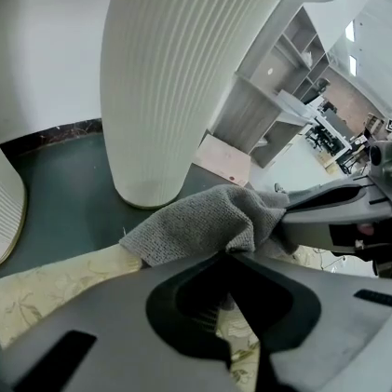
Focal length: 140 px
Q: Depth estimate for the cloth at pixel (201, 223), please. (Unit: m) Number only.
A: 0.115
Q: How far off is pixel (123, 229) from whoever took this picture? (Unit: m) Number only.
A: 0.495
Q: Estimate the real-world distance between pixel (258, 163) and the cloth at pixel (201, 223). (Unit: m) Number only.
A: 1.561
